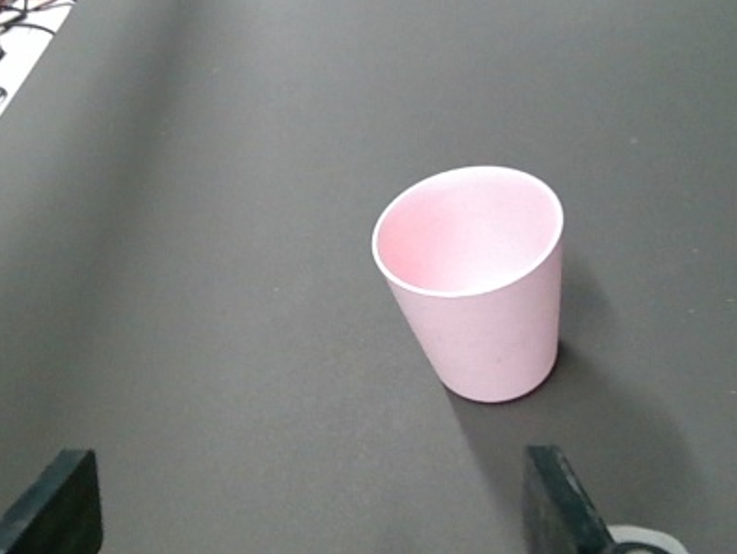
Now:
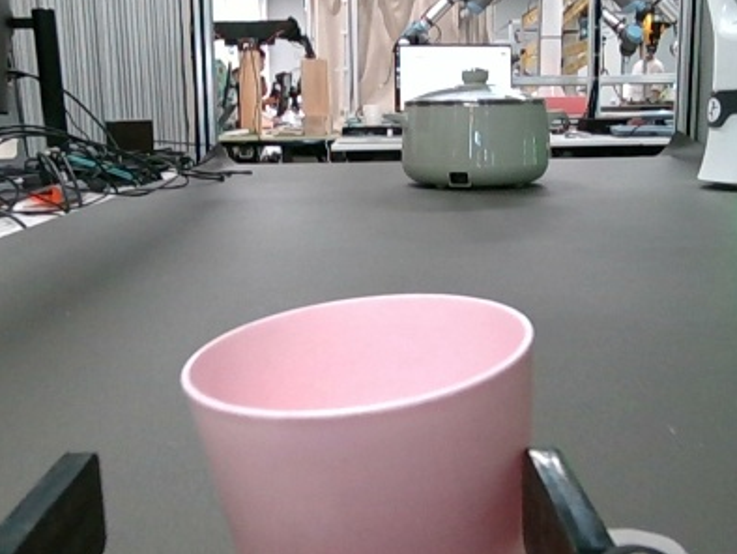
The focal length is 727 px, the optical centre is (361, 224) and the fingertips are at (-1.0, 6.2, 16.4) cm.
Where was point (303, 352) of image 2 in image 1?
[408, 235]
